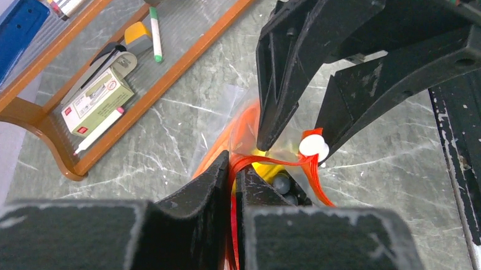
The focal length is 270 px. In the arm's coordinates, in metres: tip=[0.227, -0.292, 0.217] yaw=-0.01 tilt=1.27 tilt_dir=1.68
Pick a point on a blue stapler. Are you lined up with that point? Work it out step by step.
Blue stapler: at (7, 38)
Spot straight below the gripper: (295, 196)
Error right in the picture ≈ -0.329 m
Error up in the picture ≈ 0.185 m
Picture right, in the arm's axes = (cos(yaw), sin(yaw)) = (cos(-0.01), sin(-0.01)) = (1.000, -0.010)
Picture up, in the arm's axes = (-sin(yaw), cos(yaw)) = (0.010, 1.000)
Move = error right · picture right + error up · picture up = -0.329 · (1.000, -0.010) + 0.185 · (0.010, 1.000) = (-0.327, 0.188) m
Target = tip + move = (0.227, -0.292) + (-0.327, 0.188) = (-0.100, -0.104) m
Length of the move = √((-0.327)² + 0.188²) = 0.377 m
Lined up (within 0.02 m)? 0.377 ≥ 0.02, so no
